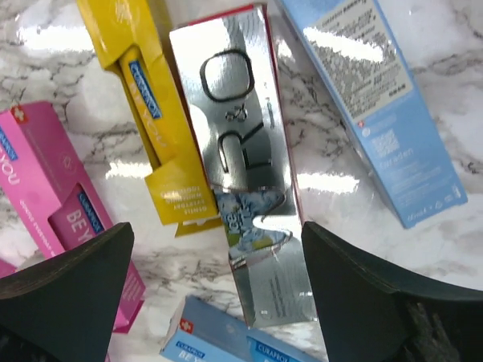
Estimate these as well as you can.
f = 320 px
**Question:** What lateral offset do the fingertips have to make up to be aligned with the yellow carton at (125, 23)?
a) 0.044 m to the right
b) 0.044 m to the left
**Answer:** b) 0.044 m to the left

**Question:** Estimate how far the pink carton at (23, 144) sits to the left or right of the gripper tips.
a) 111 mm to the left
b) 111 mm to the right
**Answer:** a) 111 mm to the left

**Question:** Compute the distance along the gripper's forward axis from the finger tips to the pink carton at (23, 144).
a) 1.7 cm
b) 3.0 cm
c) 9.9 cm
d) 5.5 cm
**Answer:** d) 5.5 cm

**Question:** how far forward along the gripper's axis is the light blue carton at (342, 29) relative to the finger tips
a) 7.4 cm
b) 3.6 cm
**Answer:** a) 7.4 cm

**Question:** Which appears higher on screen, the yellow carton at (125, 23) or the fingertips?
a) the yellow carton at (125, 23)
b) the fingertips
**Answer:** a) the yellow carton at (125, 23)

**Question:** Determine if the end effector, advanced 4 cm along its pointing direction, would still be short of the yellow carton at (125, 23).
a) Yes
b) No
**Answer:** a) Yes

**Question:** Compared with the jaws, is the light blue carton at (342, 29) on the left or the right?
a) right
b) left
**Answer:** a) right

